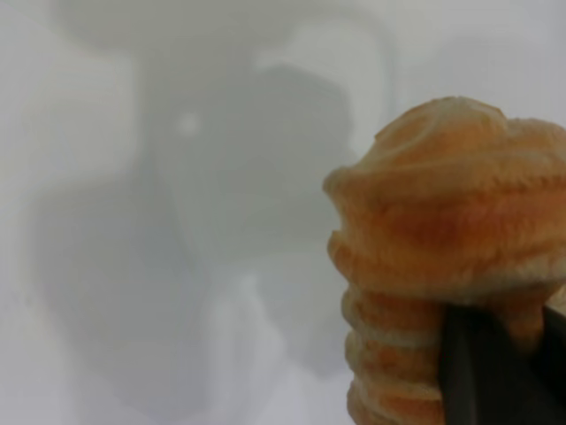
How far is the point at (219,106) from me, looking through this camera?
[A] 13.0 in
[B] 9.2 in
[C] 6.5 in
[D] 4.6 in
[B] 9.2 in
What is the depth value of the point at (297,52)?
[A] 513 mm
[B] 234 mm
[B] 234 mm
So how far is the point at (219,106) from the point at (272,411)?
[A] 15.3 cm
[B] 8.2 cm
[A] 15.3 cm
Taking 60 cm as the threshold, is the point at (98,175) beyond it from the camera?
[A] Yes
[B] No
[B] No
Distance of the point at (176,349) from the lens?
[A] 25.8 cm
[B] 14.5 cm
[A] 25.8 cm
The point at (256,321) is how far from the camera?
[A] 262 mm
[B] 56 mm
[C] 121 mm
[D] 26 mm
[A] 262 mm
